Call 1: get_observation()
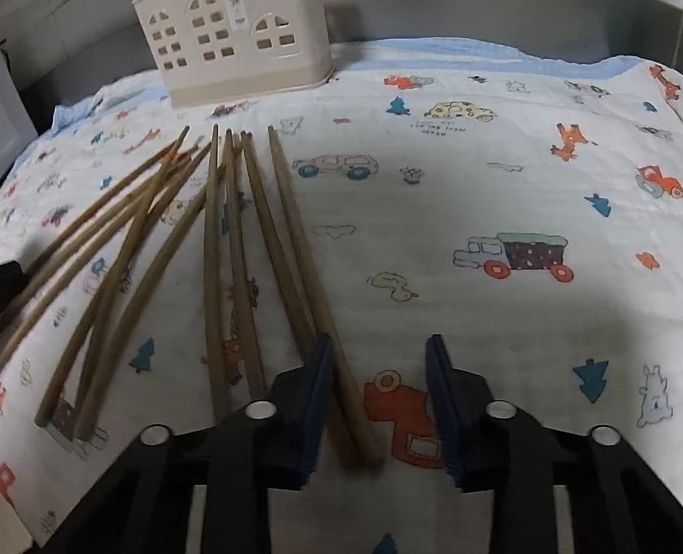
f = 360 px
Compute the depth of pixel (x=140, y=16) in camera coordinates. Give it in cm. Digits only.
25.6
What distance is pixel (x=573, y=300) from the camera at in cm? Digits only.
13.2
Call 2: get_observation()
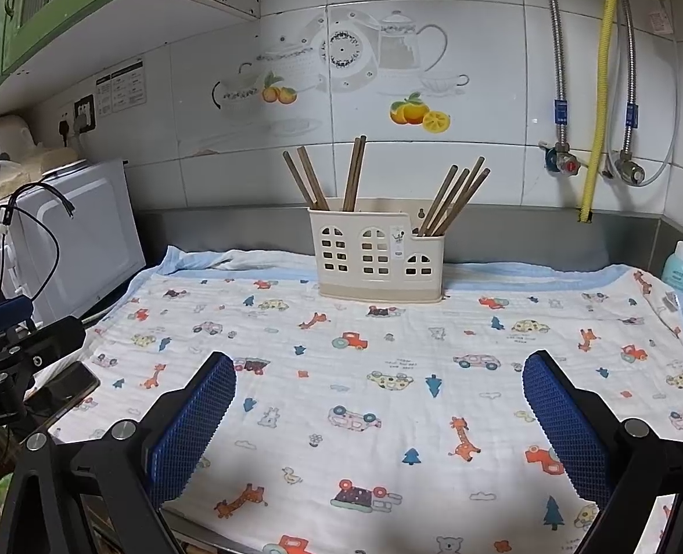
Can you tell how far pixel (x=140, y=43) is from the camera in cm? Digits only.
49.6
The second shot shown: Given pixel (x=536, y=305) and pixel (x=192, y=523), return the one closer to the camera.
pixel (x=192, y=523)
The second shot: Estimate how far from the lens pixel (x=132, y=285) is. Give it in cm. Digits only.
63.2
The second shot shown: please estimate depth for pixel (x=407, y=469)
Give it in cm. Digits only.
28.5
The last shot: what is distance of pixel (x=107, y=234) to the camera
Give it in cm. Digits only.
58.8
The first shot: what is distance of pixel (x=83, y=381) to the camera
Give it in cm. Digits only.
14.4
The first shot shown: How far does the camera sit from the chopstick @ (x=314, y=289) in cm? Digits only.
15.6
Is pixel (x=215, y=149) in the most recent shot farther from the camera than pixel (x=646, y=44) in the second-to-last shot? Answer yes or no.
yes
